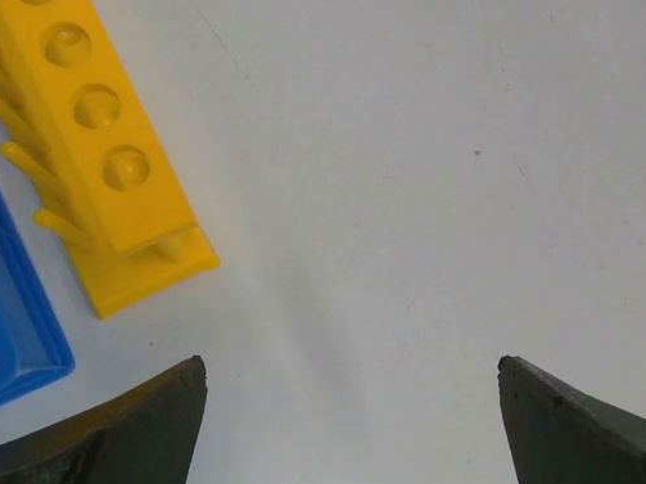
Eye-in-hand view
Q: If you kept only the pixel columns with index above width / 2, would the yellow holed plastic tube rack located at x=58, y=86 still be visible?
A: no
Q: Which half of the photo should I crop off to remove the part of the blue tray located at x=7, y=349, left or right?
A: left
